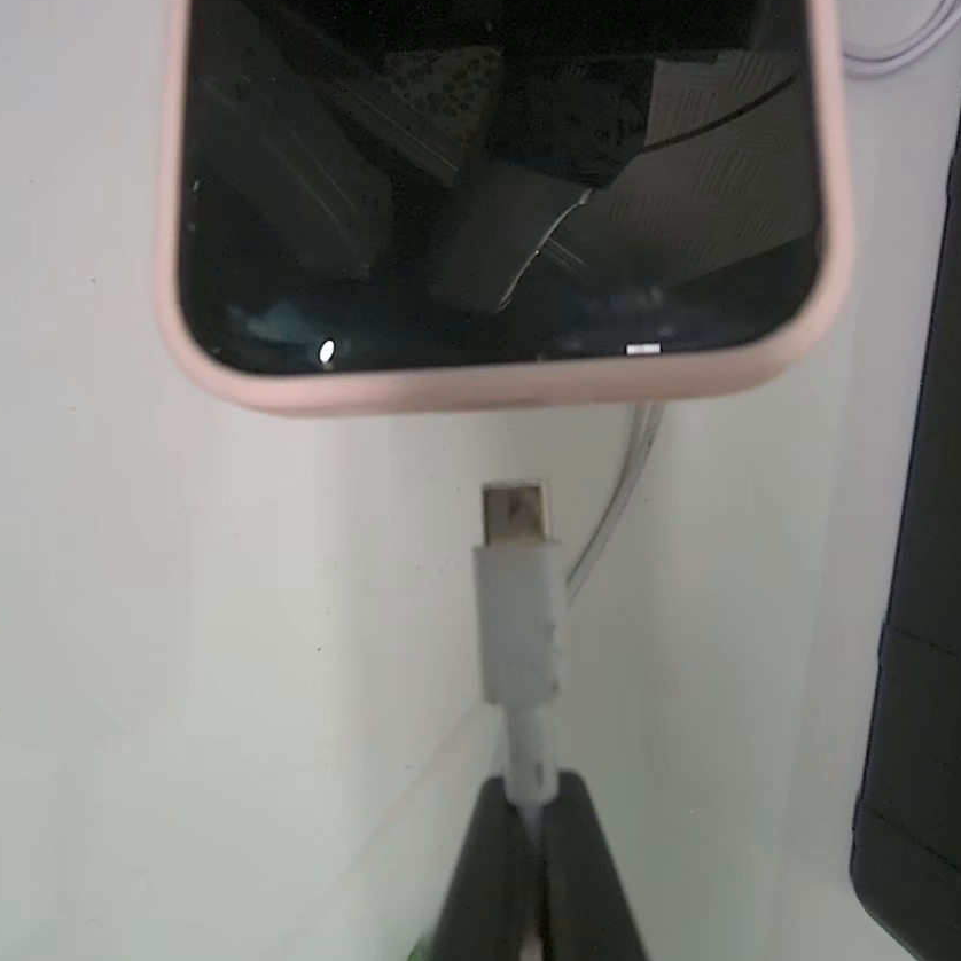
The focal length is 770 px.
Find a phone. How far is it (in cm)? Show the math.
Pixel: (469, 125)
Edge pixels: (168, 60), (840, 60)
Apparent span = 840 - 168 = 672 px
Real span ≈ 7.1 cm
Depth = focal length * real span / apparent span = 770 * 7.1 / 672 = 8.1 cm
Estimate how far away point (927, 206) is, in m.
0.324
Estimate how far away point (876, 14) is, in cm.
30.1
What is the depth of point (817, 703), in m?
0.319
